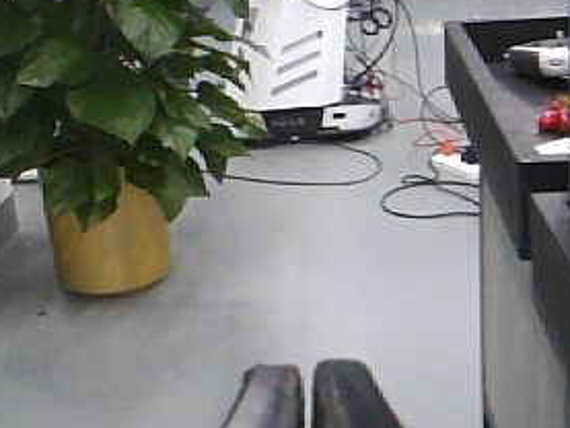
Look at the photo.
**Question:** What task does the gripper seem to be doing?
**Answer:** No clear task; it isn't visibly holding anything.

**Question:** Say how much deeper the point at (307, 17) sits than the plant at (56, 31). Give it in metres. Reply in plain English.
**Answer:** Seen from the camera, the point at (307, 17) lies further off than the plant at (56, 31) by about 1.3 metres.

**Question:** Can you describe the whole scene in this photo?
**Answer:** An indoor space with a smooth grey floor has a leafy green plant in a yellowish pot on the left and dark furniture on the right. Near the back is a white device with slots in its panel, with cables tangled around it and running over the floor. Two dark gripper fingers show at the bottom edge.

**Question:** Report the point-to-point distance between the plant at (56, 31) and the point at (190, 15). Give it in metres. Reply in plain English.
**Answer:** The Euclidean distance from the plant at (56, 31) to the point at (190, 15) measures 0.3 metres.

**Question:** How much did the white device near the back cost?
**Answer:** The photo can't tell us that.

